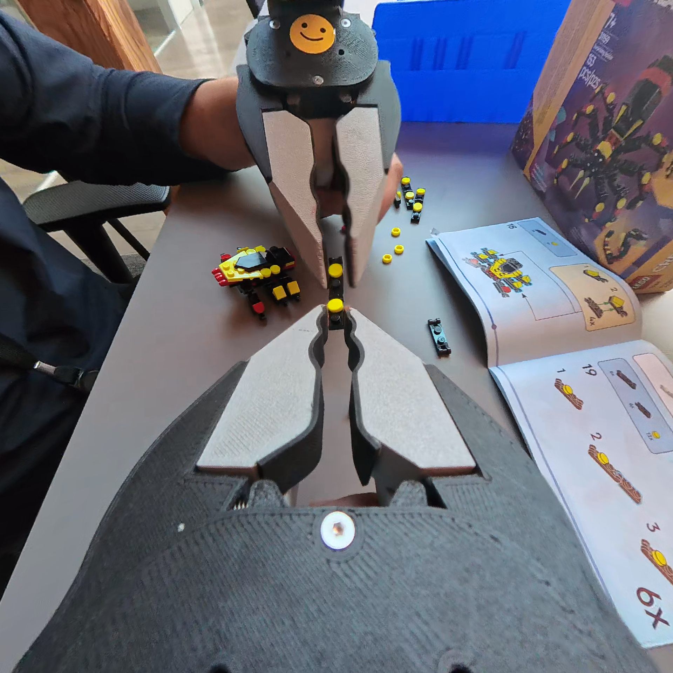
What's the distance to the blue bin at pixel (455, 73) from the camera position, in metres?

about 0.300 m

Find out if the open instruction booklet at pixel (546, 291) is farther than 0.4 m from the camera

nope

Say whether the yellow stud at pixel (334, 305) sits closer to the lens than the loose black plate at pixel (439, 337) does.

yep

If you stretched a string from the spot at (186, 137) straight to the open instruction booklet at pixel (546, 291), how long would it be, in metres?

about 0.359 m

